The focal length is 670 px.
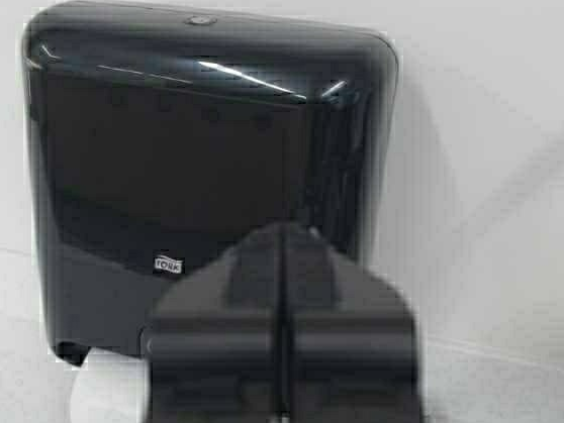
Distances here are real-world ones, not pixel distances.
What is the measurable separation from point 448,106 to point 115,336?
37.4cm

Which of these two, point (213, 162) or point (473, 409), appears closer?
point (213, 162)

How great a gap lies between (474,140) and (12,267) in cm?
58.2

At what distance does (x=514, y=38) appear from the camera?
0.591 meters

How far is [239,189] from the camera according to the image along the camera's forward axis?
512 millimetres

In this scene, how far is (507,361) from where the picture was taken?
71.0cm

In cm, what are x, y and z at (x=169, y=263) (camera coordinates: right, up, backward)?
(-9.4, -4.4, -55.7)

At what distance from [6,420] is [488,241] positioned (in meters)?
0.536

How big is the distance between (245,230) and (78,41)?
194 millimetres

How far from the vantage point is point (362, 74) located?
49.4 cm

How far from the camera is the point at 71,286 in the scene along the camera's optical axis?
60.0cm

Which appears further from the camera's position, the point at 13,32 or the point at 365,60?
the point at 13,32

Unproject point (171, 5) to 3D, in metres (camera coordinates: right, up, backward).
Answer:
(-0.105, 0.196, -0.640)

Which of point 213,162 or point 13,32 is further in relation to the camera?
point 13,32

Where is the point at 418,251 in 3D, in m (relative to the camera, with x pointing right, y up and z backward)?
(0.142, -0.042, -0.692)

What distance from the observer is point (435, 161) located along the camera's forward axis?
653mm

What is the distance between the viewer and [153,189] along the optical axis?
1.745 ft

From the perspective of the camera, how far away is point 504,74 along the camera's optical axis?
605 mm

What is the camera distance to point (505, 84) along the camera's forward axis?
608 mm

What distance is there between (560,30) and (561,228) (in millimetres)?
189

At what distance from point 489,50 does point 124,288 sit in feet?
1.268
